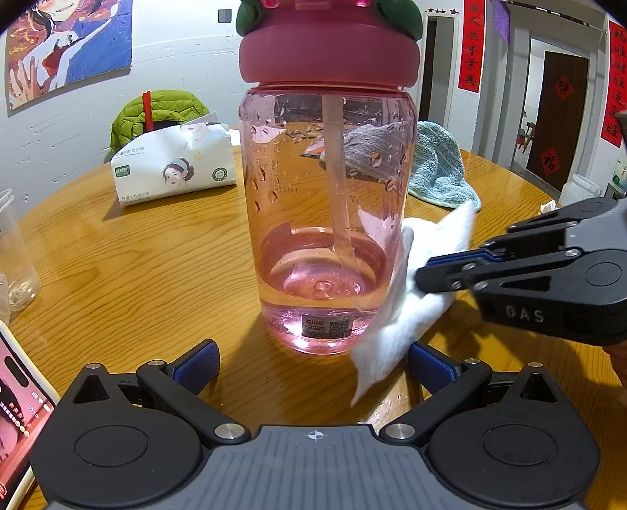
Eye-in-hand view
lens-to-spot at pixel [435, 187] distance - 32.5cm
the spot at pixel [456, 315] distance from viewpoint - 18.0cm
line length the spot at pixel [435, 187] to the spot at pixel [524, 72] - 388.8cm
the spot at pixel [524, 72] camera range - 224.5cm
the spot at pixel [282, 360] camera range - 15.2cm
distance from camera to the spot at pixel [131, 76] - 97.7cm
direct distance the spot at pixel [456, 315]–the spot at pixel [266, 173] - 15.4cm
